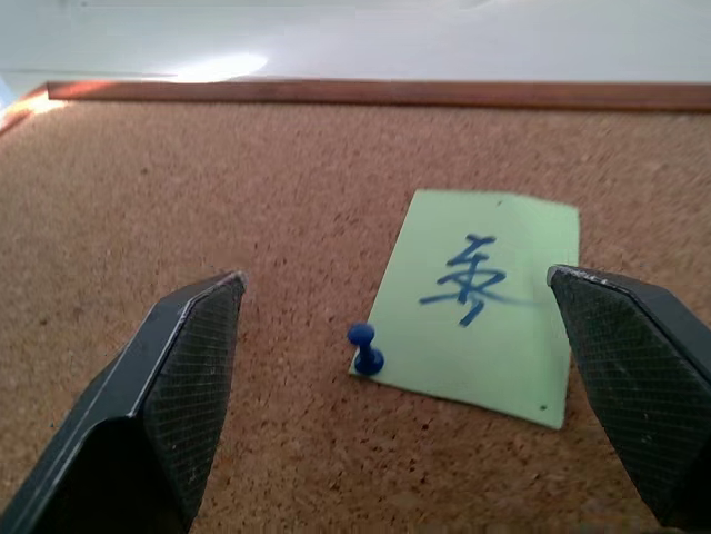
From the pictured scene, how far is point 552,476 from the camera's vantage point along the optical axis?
0.090 m

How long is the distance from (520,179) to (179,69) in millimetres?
232

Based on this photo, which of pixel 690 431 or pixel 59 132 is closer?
pixel 690 431

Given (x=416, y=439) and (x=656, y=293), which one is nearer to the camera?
(x=656, y=293)

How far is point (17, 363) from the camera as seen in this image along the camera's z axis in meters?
0.132

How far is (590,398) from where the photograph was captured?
0.291 ft

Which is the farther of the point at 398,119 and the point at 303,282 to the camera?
the point at 398,119

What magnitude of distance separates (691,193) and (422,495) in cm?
12.3

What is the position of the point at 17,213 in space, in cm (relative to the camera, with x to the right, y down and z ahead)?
(-14.6, -2.4, 18.7)

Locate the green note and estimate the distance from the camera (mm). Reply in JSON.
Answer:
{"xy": [481, 317], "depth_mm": 117}

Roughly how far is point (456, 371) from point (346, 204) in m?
0.074

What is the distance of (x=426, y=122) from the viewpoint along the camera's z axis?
18.2 centimetres

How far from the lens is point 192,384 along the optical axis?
70 millimetres

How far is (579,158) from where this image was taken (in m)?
0.152

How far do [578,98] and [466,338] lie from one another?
0.396ft

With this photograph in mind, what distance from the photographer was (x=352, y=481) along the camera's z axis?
9.6 cm

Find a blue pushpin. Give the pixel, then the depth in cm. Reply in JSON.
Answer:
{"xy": [363, 349], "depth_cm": 10.7}

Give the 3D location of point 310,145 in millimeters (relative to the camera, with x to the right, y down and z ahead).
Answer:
(-17, -52, 184)

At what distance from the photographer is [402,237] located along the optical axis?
0.140 m
